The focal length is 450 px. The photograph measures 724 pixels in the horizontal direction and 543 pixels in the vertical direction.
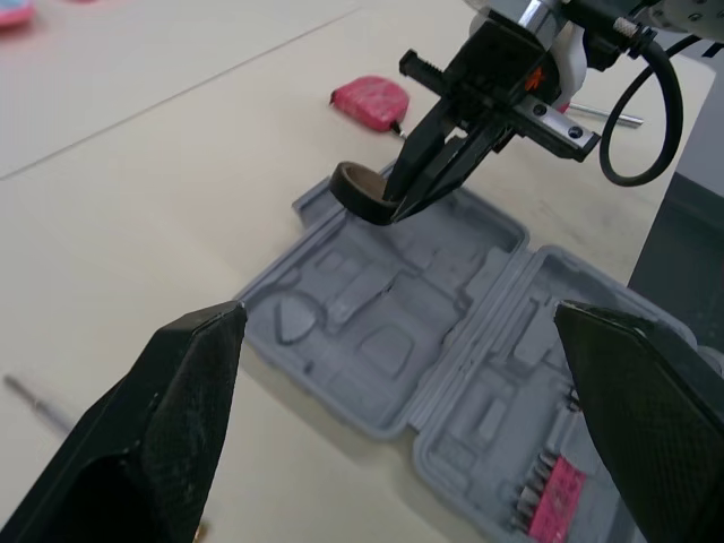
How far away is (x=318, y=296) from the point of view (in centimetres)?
27.5

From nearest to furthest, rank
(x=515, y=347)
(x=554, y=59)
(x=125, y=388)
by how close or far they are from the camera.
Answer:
(x=125, y=388)
(x=554, y=59)
(x=515, y=347)

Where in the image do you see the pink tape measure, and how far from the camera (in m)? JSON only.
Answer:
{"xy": [371, 97], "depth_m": 0.403}

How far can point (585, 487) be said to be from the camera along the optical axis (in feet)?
0.80

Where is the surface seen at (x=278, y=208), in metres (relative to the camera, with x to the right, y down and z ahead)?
(-0.062, -0.046, 0.322)

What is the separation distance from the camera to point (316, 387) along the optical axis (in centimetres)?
23.5

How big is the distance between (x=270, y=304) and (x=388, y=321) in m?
0.07

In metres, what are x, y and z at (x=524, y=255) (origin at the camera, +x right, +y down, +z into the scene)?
(0.112, -0.013, 0.314)

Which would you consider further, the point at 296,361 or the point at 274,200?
the point at 274,200

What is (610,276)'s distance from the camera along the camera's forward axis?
345 mm

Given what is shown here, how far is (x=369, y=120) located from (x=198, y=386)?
358 millimetres

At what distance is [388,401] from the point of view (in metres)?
0.25

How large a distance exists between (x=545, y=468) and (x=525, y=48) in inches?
8.44

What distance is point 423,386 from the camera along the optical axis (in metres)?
0.25

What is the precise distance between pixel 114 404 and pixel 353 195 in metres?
0.18

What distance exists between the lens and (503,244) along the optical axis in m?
0.33

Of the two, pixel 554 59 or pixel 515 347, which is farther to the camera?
pixel 515 347

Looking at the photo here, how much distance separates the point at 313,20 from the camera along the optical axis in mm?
494
